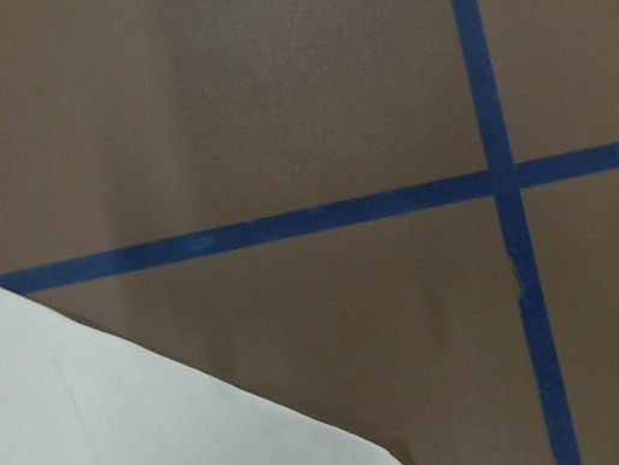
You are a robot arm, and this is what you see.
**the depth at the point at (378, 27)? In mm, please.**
about 223 mm

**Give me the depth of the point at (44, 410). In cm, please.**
about 22.5 cm

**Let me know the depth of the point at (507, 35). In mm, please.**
about 219 mm

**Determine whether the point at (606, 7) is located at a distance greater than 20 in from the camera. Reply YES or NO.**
NO

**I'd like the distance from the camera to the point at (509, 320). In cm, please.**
about 21.5 cm

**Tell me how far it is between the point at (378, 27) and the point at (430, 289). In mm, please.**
about 106 mm

